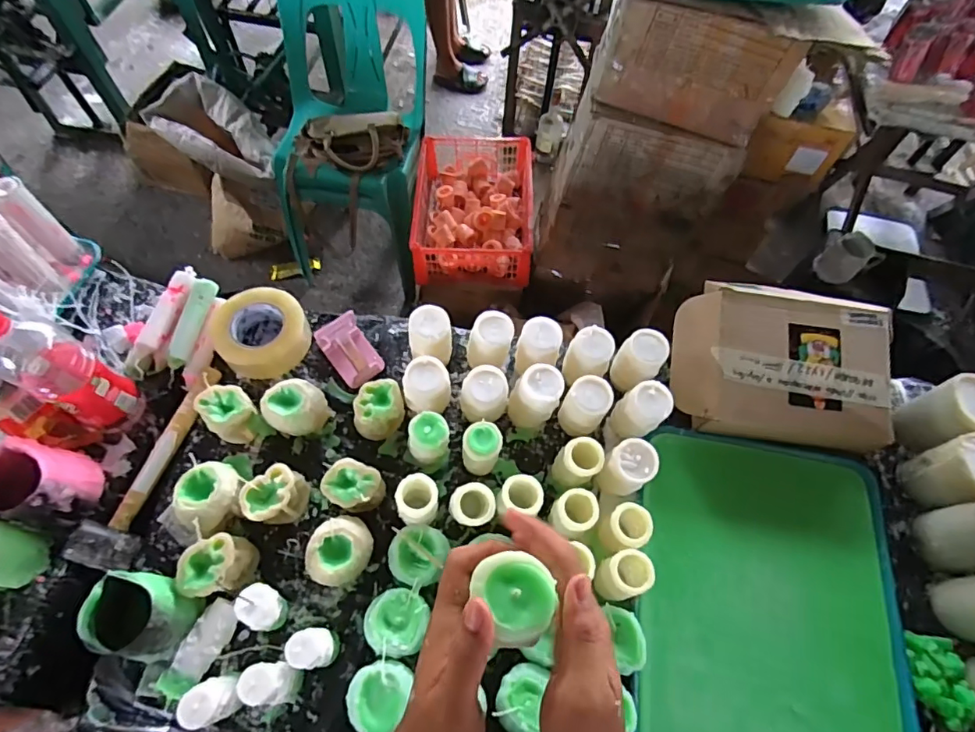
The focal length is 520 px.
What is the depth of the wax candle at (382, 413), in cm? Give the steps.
Edge pixels: (379, 379), (379, 441)
Physical size: about 8.9 cm
Size in the image = 441 - 379 = 62 px
Distance from the camera = focal length * physical size / size in the image = 520 * 8.9 / 62 = 74.6 cm
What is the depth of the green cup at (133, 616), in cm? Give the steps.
Edge pixels: (78, 612), (201, 612)
Physical size: about 14.2 cm
Size in the image = 201 - 78 = 123 px
Distance from the camera = focal length * physical size / size in the image = 520 * 14.2 / 123 = 60.0 cm
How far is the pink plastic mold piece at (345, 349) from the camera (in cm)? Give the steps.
Edge pixels: (330, 321), (368, 381)
Physical size: about 10.5 cm
Size in the image = sqrt((368 - 330)^2 + (381 - 321)^2) = 71 px
Distance from the camera = focal length * physical size / size in the image = 520 * 10.5 / 71 = 76.9 cm
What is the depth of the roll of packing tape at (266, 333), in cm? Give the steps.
Edge pixels: (209, 333), (311, 333)
Physical size: about 15.7 cm
Size in the image = 311 - 209 = 102 px
Distance from the camera = focal length * physical size / size in the image = 520 * 15.7 / 102 = 80.0 cm
